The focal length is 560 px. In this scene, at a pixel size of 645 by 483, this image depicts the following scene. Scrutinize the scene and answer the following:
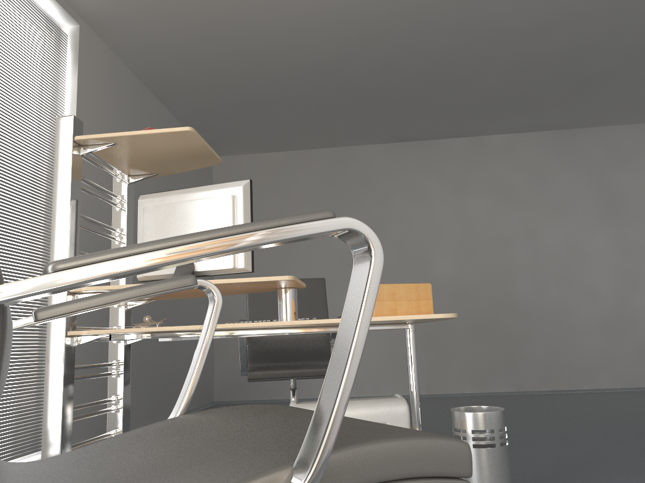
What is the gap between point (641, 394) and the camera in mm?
5650

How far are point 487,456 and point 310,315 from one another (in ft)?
4.80

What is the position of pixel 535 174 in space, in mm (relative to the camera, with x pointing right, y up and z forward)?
(2482, 781, 6503)

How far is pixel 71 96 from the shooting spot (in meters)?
3.85

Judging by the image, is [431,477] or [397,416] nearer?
[431,477]

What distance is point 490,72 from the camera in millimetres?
5054

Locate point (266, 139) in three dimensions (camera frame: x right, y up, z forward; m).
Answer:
(-0.65, 1.18, 6.46)

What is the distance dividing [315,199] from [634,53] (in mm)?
3554

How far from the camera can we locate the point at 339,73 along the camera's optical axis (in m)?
4.94

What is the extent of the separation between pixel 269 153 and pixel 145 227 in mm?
4730

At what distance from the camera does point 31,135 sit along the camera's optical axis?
342 cm

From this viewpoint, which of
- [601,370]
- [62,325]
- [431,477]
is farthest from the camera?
[601,370]

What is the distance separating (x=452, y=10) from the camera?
4.06m

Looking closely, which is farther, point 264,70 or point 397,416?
point 264,70

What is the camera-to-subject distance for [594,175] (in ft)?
21.1

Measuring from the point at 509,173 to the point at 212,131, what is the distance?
3.44 m

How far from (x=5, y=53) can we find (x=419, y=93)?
11.6 ft

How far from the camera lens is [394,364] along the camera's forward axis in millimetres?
6309

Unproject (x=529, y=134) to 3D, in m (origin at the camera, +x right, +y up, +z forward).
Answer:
(2.44, 1.27, 6.59)

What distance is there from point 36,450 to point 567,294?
17.6ft

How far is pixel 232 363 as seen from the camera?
21.4 feet

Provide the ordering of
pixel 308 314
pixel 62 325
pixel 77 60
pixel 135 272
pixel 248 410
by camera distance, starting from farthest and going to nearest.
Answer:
pixel 77 60
pixel 308 314
pixel 62 325
pixel 248 410
pixel 135 272

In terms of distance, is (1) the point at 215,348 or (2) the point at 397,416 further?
(1) the point at 215,348
